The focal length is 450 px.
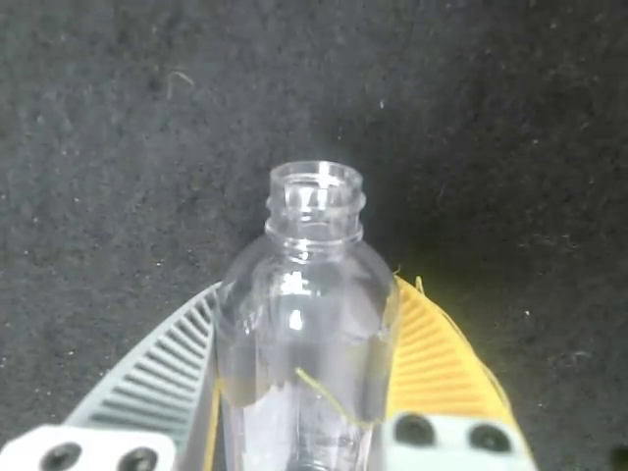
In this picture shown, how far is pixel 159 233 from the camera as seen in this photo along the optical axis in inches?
4.81

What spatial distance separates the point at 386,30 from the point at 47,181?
93 millimetres

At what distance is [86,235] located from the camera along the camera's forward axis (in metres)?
0.124

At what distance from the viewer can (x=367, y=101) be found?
0.107 m

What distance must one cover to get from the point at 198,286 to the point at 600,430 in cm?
13.7

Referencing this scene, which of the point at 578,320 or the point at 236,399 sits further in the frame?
the point at 578,320

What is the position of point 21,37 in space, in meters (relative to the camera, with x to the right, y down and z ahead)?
(-0.066, -0.045, 0.104)

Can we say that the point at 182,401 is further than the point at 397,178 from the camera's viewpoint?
No

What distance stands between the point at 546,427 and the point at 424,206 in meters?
0.089

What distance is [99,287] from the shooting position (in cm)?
13.0

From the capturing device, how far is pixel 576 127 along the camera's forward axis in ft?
0.352

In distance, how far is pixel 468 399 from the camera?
87 millimetres

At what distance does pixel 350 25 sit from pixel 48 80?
2.86 inches

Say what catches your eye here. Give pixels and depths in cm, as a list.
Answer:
- uncapped bottle (299, 324): 9.6 cm

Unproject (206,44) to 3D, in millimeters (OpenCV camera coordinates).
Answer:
(-22, -42, 103)

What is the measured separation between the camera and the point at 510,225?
11.8 cm

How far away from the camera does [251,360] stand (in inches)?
3.89
